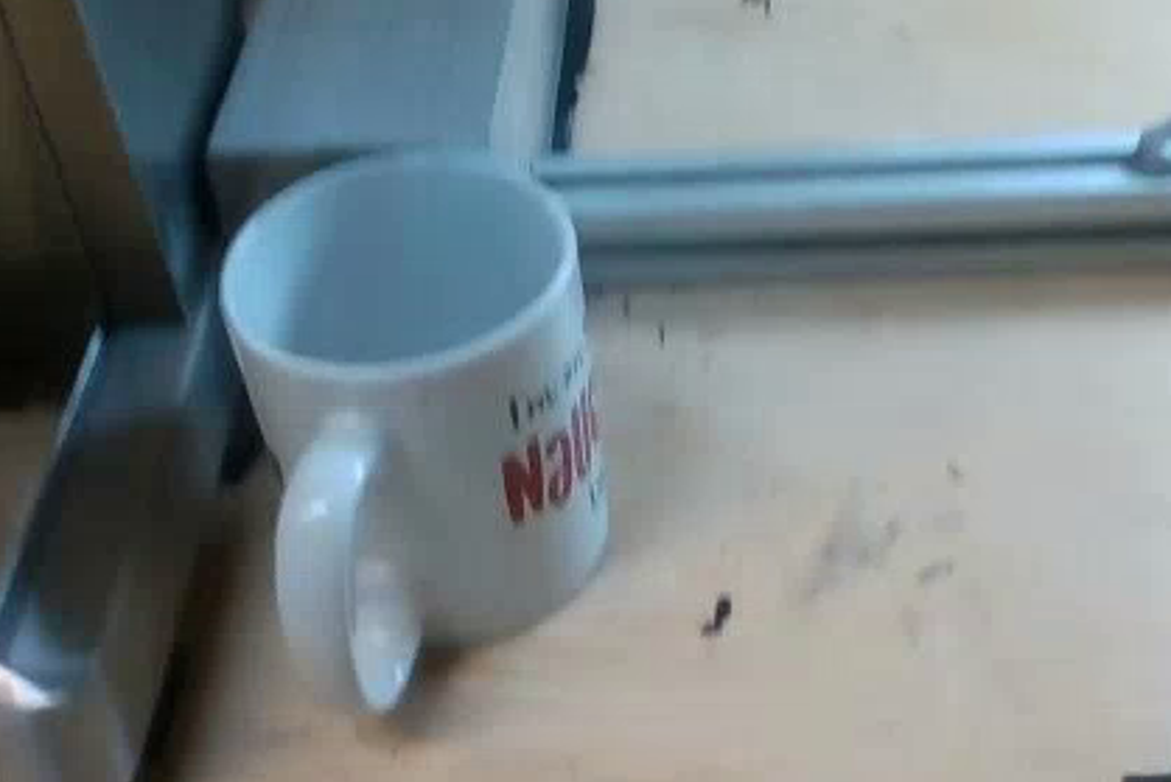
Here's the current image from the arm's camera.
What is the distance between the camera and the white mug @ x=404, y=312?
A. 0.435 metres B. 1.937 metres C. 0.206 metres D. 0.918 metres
A. 0.435 metres
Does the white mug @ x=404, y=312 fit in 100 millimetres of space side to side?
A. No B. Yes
B. Yes
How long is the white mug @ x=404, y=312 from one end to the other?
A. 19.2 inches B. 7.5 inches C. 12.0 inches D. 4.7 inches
D. 4.7 inches
